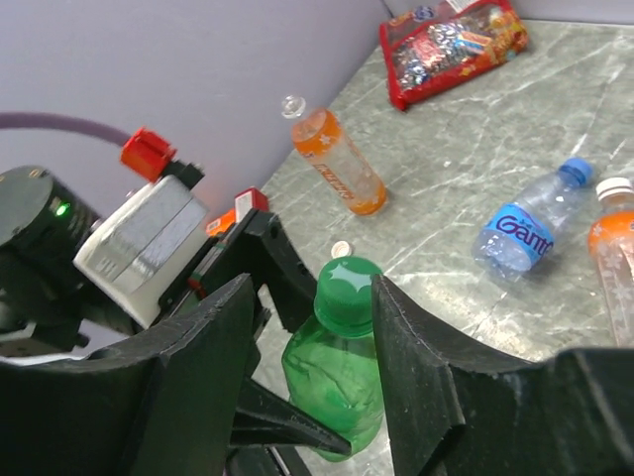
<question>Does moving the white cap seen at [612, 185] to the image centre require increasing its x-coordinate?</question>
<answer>No.</answer>
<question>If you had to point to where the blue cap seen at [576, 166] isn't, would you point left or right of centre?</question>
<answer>Left.</answer>
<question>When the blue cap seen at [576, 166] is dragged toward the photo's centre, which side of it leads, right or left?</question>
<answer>Left.</answer>
